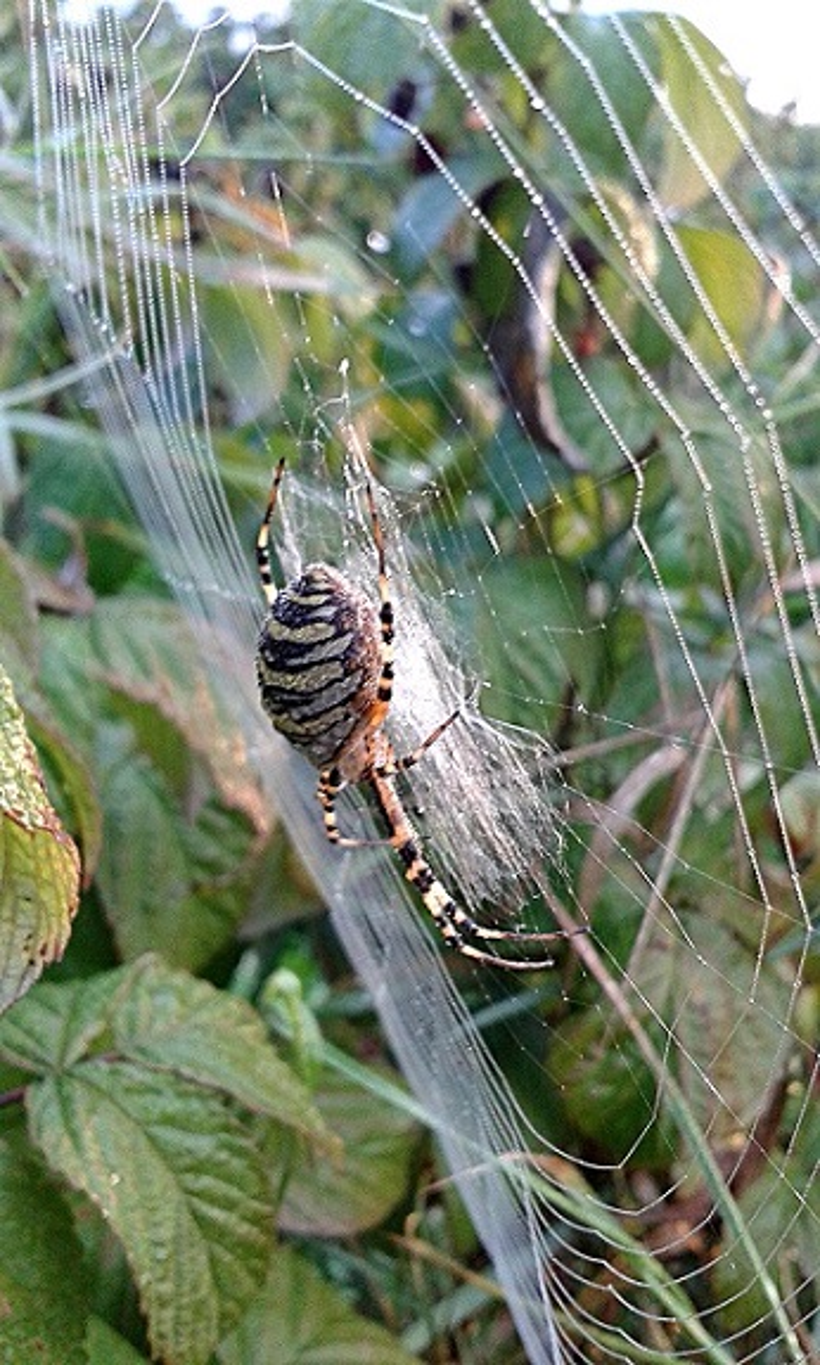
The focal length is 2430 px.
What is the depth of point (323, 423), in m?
0.19
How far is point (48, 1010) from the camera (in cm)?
14.3
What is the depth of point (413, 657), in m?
0.16
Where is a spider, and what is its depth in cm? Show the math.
Pixel: (351, 712)
Edge pixels: (276, 470), (475, 958)
Size in pixels = sqrt((475 - 276)**2 + (958 - 470)**2) = 527 px
Real size ~ 3.2 cm
Distance = focal length * real size / size in pixels = 2430 * 3.2 / 527 = 14.8 cm
